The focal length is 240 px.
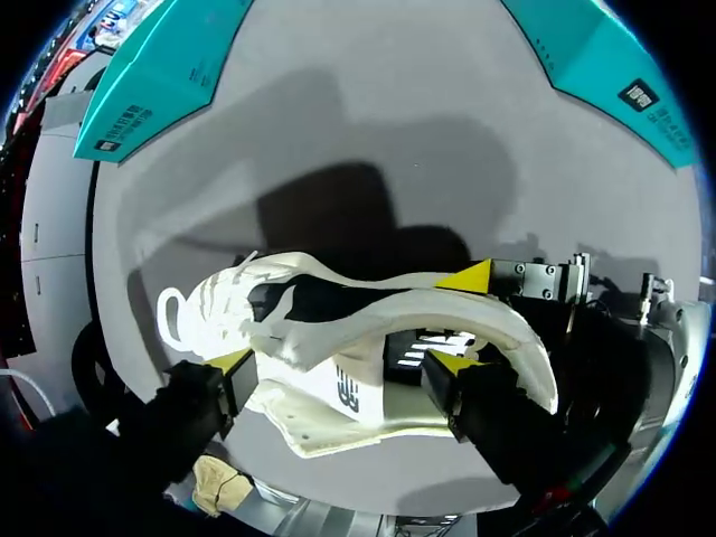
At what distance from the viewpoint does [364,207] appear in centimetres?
18.6

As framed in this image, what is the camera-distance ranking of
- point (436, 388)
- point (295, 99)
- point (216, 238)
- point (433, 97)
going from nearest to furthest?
point (436, 388), point (433, 97), point (295, 99), point (216, 238)

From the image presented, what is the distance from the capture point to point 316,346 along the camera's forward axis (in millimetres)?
96

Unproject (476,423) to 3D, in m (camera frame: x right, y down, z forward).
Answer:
(0.040, 0.049, 0.055)

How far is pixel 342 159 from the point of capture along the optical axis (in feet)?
0.610

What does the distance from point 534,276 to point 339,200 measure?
15.4cm

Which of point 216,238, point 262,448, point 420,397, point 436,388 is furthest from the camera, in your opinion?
point 262,448

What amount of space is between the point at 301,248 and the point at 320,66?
0.640ft

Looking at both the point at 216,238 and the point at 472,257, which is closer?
the point at 472,257

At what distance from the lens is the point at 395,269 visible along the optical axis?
0.607ft

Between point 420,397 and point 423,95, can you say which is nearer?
point 420,397

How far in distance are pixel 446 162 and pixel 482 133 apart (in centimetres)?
4.6

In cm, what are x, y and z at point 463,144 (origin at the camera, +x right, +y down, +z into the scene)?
(9.3, -10.1, 15.9)

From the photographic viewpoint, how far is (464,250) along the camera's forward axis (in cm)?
17.0

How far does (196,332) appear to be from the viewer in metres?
0.174

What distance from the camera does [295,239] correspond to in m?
0.204

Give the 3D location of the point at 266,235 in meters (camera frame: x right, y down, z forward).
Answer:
(-0.078, -0.030, 0.211)

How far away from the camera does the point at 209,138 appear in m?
0.220

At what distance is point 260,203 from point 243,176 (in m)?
0.039

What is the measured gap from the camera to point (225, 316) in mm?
156

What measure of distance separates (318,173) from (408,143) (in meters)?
0.081

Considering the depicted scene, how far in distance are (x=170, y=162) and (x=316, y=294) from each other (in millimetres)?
312
